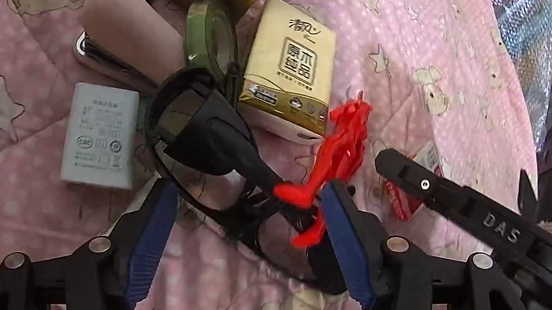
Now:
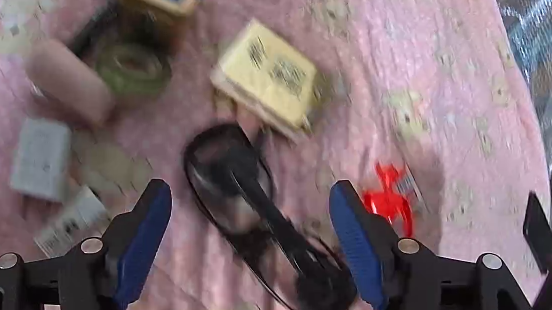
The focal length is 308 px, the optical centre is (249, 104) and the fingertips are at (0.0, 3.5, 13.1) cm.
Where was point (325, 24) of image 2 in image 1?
[361, 1]
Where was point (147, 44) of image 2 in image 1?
[226, 5]
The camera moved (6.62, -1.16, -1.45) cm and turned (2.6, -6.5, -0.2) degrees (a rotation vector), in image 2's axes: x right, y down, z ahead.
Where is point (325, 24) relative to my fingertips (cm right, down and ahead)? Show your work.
In image 1: (361, 1)
Lens distortion: too large to triangulate
Depth by eye ≈ 27.2 cm
Right of the camera ≈ 7.0 cm
Down from the camera ≈ -7.4 cm
Offset = (right, down, depth) − fingertips = (7.0, -7.4, 27.2) − (0.0, 3.5, 13.1) = (7.0, -10.9, 14.1) cm
Would the fingertips close on that exact spot? no
